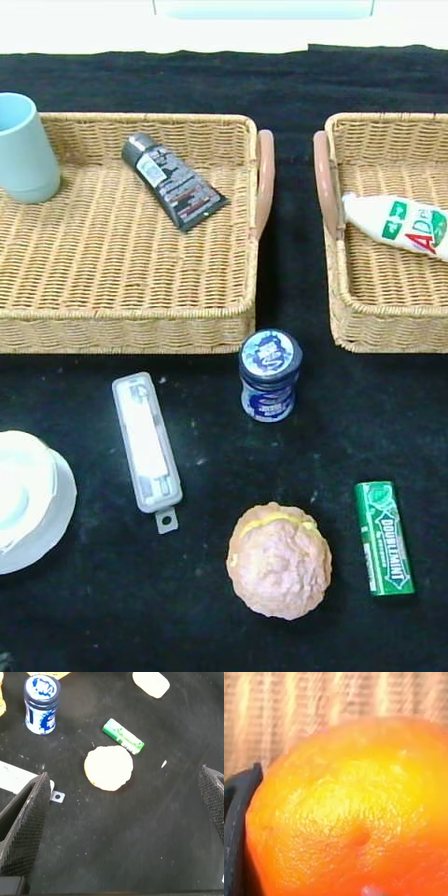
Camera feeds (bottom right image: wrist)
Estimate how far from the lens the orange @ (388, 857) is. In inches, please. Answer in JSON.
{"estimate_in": 3.2}
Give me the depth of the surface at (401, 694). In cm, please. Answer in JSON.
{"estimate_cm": 25.4}
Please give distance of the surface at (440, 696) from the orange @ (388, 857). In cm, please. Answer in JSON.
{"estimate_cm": 19.0}
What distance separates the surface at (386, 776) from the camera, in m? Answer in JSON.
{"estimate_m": 0.086}
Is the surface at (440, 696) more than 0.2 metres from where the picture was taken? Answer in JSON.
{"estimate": true}
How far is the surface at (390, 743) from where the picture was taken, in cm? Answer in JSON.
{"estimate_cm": 9.4}
